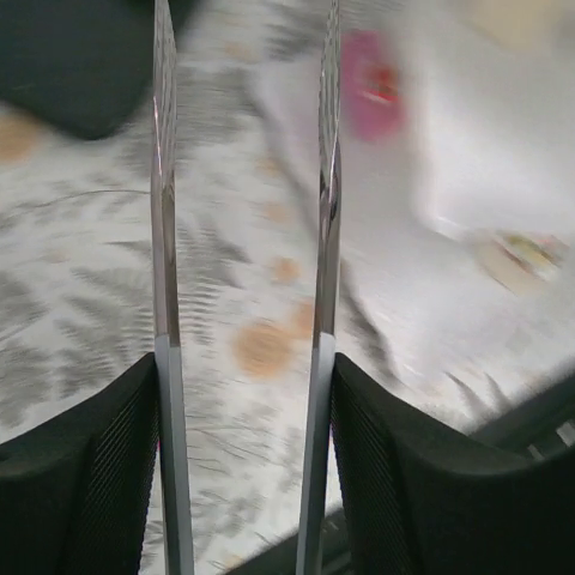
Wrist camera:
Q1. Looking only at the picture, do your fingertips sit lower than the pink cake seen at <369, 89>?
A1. Yes.

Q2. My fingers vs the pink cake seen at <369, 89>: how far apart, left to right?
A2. 76 millimeters to the right.

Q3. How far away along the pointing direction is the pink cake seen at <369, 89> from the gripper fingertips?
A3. 239 millimeters.

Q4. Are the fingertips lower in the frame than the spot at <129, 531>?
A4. No.

